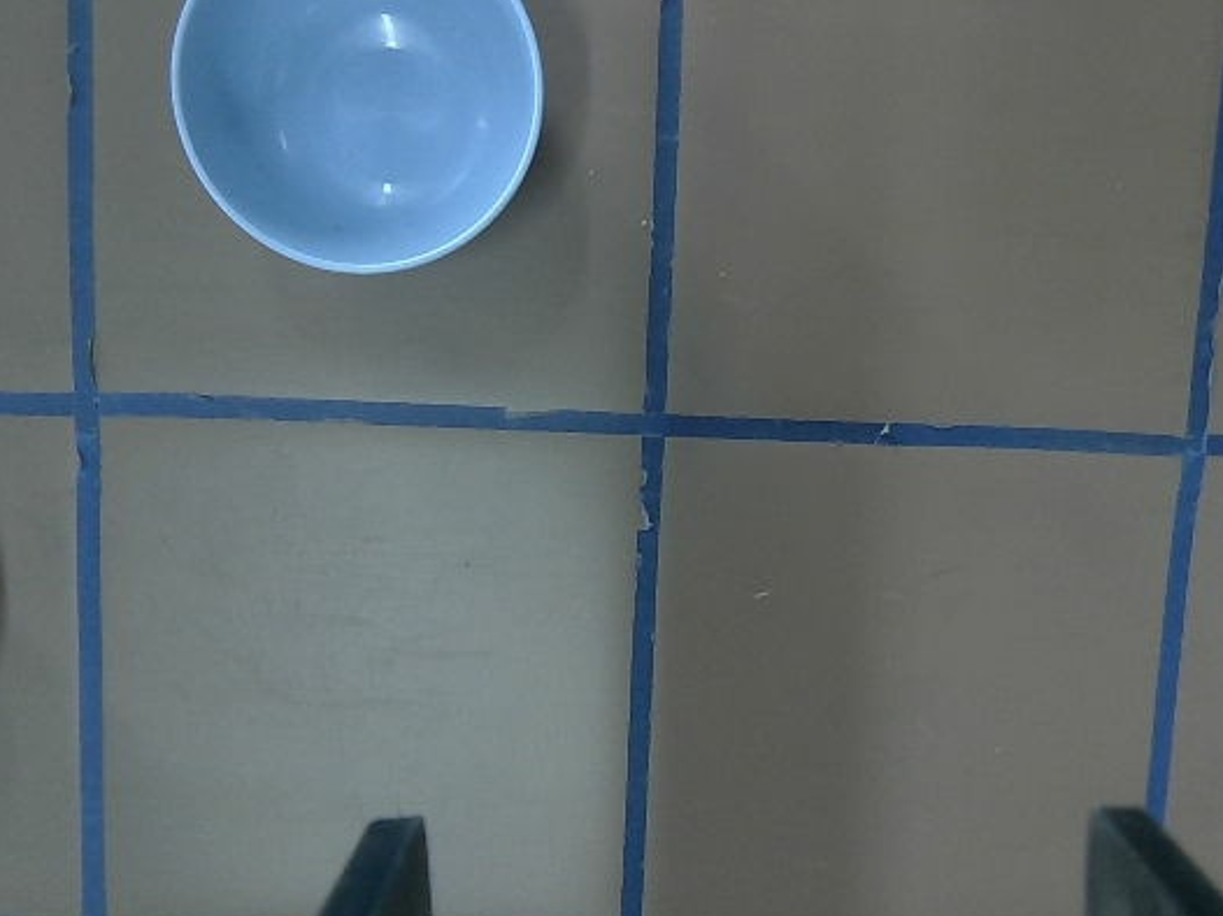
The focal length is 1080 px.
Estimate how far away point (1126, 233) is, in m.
0.469
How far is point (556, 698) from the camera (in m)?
0.483
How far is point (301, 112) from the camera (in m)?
0.438
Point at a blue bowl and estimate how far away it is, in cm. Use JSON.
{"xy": [354, 84], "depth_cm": 44.0}
